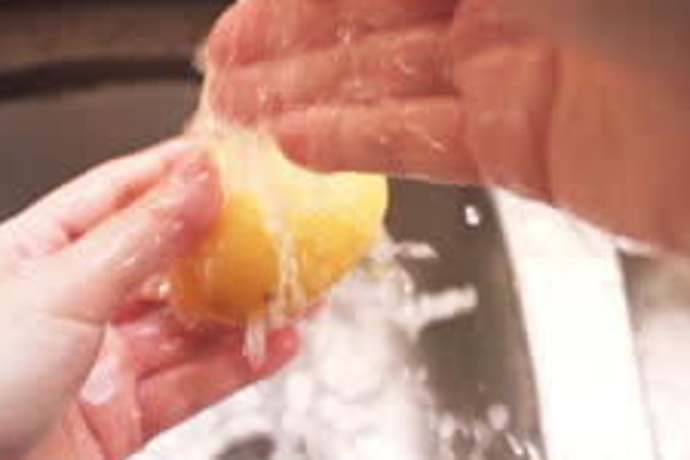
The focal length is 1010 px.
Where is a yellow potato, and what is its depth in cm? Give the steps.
Location: (274, 237)
Edges: (176, 308), (378, 176)
Apparent size = sqrt((378 - 176)^2 + (308 - 176)^2) = 241 px
True size ≈ 8.0 cm
Depth = focal length * true size / apparent size = 1010 * 8.0 / 241 = 33.5 cm
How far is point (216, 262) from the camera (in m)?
0.33
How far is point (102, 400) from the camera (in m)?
0.36
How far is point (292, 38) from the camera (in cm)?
33.1
